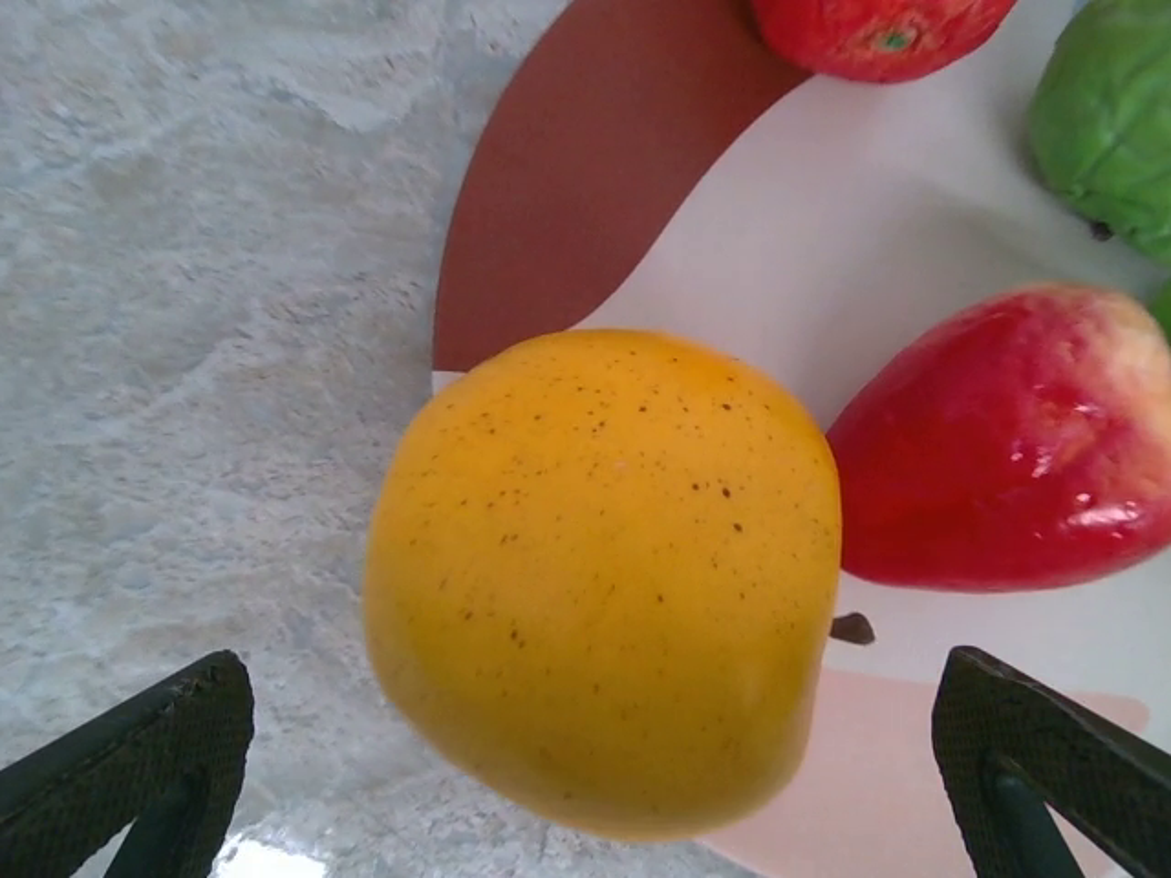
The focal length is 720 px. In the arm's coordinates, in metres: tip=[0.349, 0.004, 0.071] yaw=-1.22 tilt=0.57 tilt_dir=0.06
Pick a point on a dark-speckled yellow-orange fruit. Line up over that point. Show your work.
Dark-speckled yellow-orange fruit: at (604, 577)
Spot straight below the gripper: (593, 689)
Gap right in the image ≈ 0.001 m
Gap up in the image ≈ 0.015 m
Image right, in the arm's axes = (cos(yaw), sin(yaw)) = (cos(-1.22), sin(-1.22)) = (0.344, -0.939)
Image up, in the arm's axes = (-sin(yaw), cos(yaw)) = (0.939, 0.344)
Move = gap right · image right + gap up · image up = 0.001 · (0.344, -0.939) + 0.015 · (0.939, 0.344) = (0.014, 0.004) m
Target = tip + move = (0.349, 0.004) + (0.014, 0.004) = (0.363, 0.008) m
Distance to move = √(0.014² + 0.004²) = 0.015 m
Already lined up (within 0.02 m)? 0.015 < 0.02, so yes
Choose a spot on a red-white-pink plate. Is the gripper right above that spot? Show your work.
Red-white-pink plate: at (860, 220)
Spot straight below the gripper: (593, 689)
Gap right in the image ≈ 0.079 m
Gap up in the image ≈ 0.091 m
Image right, in the arm's axes = (cos(yaw), sin(yaw)) = (cos(-1.22), sin(-1.22)) = (0.344, -0.939)
Image up, in the arm's axes = (-sin(yaw), cos(yaw)) = (0.939, 0.344)
Move = gap right · image right + gap up · image up = 0.079 · (0.344, -0.939) + 0.091 · (0.939, 0.344) = (0.113, -0.043) m
Target = tip + move = (0.349, 0.004) + (0.113, -0.043) = (0.462, -0.039) m
Distance to move = √(0.113² + (-0.043)²) = 0.121 m
Lined up (within 0.02 m)? 0.121 ≥ 0.02, so no
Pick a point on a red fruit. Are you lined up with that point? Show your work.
Red fruit: at (1007, 460)
Spot straight below the gripper: (593, 689)
Gap right in the image ≈ 0.081 m
Gap up in the image ≈ 0.031 m
Image right, in the arm's axes = (cos(yaw), sin(yaw)) = (cos(-1.22), sin(-1.22)) = (0.344, -0.939)
Image up, in the arm's axes = (-sin(yaw), cos(yaw)) = (0.939, 0.344)
Move = gap right · image right + gap up · image up = 0.081 · (0.344, -0.939) + 0.031 · (0.939, 0.344) = (0.057, -0.065) m
Target = tip + move = (0.349, 0.004) + (0.057, -0.065) = (0.406, -0.061) m
Distance to move = √(0.057² + (-0.065)²) = 0.086 m
Lined up (within 0.02 m)? 0.086 ≥ 0.02, so no
